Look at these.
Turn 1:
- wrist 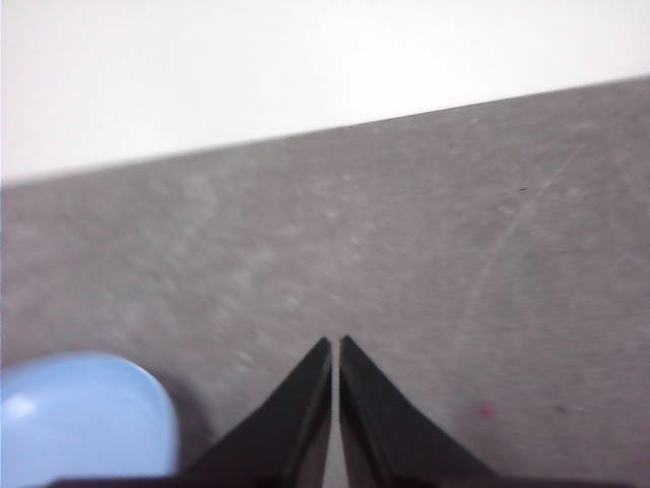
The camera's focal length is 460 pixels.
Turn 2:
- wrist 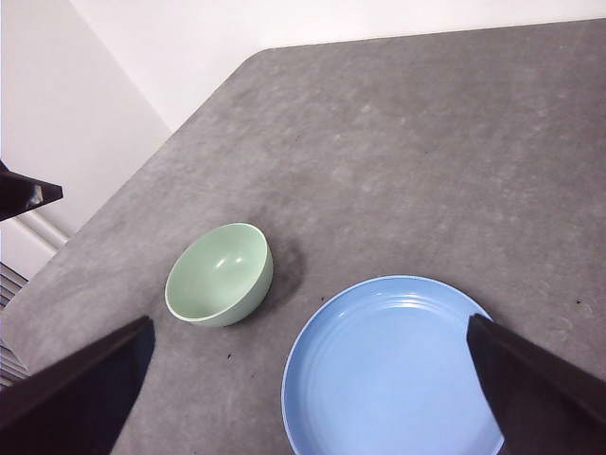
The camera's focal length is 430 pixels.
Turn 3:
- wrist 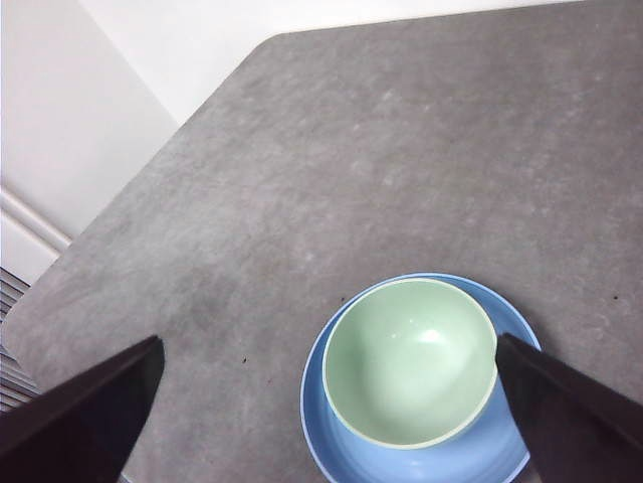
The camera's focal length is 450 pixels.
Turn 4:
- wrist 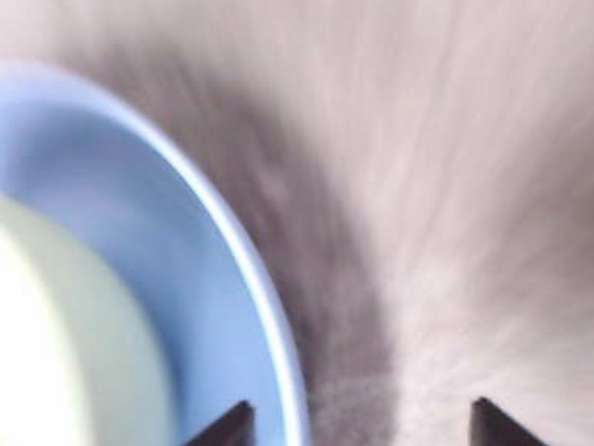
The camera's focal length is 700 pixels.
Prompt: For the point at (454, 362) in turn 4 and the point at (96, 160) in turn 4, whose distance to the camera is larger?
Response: The point at (96, 160) in turn 4.

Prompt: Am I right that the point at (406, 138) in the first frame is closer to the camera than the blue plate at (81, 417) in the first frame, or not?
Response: No.

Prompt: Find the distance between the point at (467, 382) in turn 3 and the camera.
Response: 36 cm.

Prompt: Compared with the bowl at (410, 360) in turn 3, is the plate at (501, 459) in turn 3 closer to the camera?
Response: Yes.

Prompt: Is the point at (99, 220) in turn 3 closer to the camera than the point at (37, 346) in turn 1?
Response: No.

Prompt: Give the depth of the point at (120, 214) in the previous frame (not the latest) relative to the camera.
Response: 78 cm.

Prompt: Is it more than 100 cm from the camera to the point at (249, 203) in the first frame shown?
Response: No.

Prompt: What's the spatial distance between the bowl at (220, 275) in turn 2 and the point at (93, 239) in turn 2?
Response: 32 cm.

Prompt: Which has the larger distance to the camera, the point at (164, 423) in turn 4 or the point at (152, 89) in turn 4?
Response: The point at (152, 89) in turn 4.

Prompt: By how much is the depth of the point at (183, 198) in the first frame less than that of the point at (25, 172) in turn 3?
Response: 64 cm.

